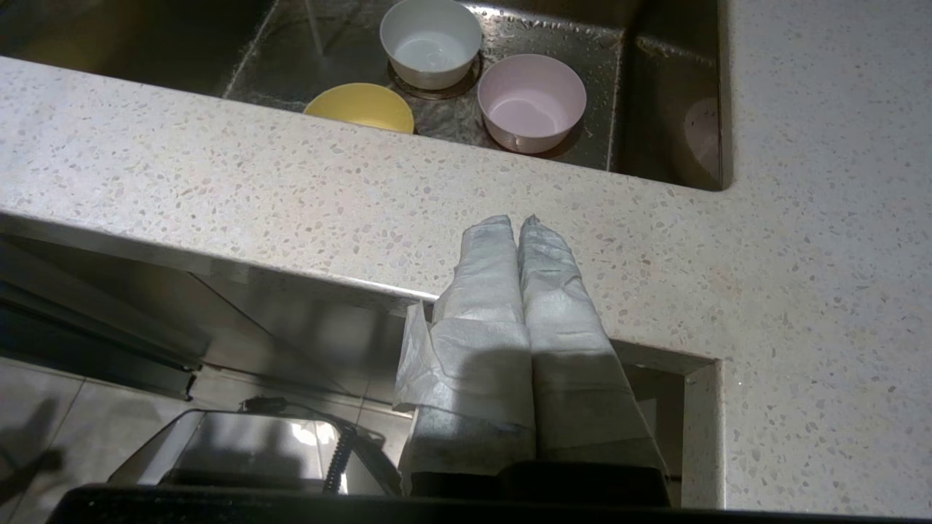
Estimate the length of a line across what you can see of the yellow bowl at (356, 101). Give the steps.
Actual size ≈ 10.7 cm
Opposite edges: (318, 95), (411, 112)
Apparent size = √((411 - 318)² + (112 - 95)²) = 95 px
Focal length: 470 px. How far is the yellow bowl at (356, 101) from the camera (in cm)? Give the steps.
Distance = focal length · actual size / apparent size = 470 · 10.7 / 95 = 52.9 cm
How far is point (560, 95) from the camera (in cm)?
55.5
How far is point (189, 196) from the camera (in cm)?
25.9
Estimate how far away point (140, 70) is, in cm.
45.8
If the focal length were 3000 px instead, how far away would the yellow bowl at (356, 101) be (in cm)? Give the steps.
Distance = focal length · actual size / apparent size = 3000 · 10.7 / 95 = 337.9 cm
